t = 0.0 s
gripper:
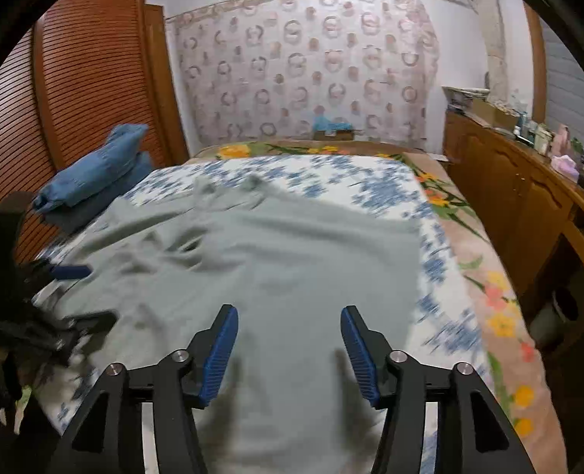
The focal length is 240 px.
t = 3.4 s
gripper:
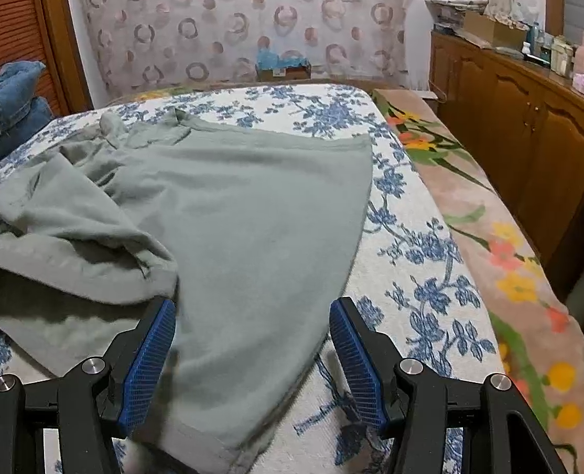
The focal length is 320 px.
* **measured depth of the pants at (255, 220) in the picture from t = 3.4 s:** 17 cm
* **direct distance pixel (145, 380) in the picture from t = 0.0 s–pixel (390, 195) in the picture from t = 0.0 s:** 27 cm
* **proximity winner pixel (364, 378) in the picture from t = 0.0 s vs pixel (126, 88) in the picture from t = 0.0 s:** pixel (364, 378) in the picture from t = 0.0 s
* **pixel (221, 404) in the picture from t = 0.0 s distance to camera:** 10 cm
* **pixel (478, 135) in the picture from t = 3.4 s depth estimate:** 146 cm
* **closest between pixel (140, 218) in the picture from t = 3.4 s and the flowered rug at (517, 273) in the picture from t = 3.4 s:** pixel (140, 218) in the picture from t = 3.4 s
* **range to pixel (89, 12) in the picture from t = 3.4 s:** 160 cm
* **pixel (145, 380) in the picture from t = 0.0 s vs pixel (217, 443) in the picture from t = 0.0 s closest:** pixel (145, 380) in the picture from t = 0.0 s
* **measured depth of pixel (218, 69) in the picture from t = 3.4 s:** 199 cm
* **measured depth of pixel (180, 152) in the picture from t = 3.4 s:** 23 cm
